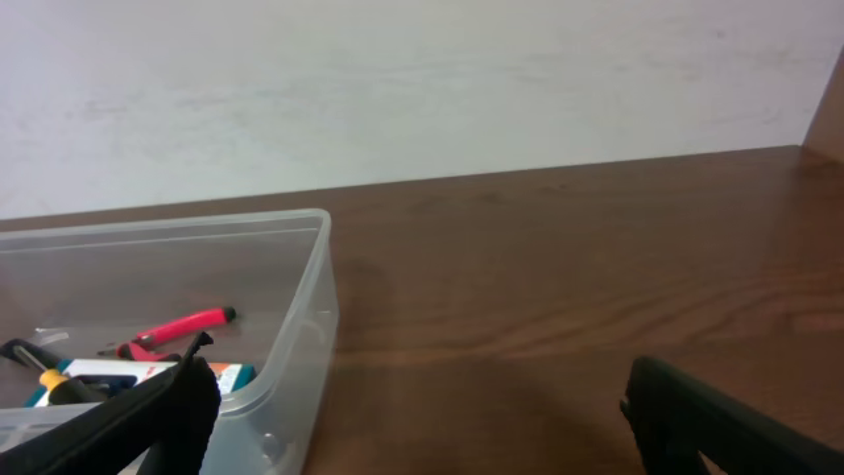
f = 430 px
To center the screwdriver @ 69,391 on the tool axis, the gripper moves 0.213 m to the left and 0.122 m down.
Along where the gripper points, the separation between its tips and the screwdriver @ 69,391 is 0.121 m.
